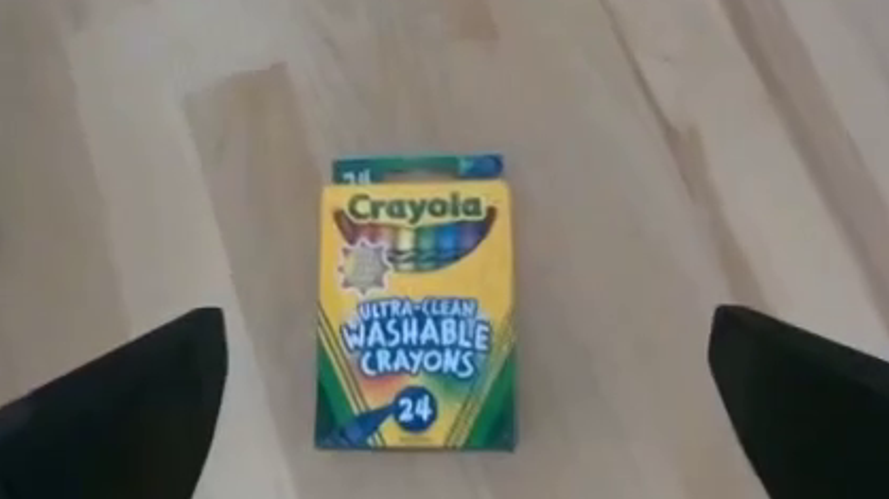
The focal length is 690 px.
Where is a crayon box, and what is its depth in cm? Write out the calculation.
Position in the image: (416, 300)
Edge pixels: (415, 156), (415, 449)
Apparent size = 449 − 156 = 293 px
Actual size ≈ 11.6 cm
Distance from the camera = focal length × actual size ÷ apparent size = 690 × 11.6 ÷ 293 = 27.3 cm
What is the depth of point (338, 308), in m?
0.25
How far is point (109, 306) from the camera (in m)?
0.28
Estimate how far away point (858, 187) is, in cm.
27.1
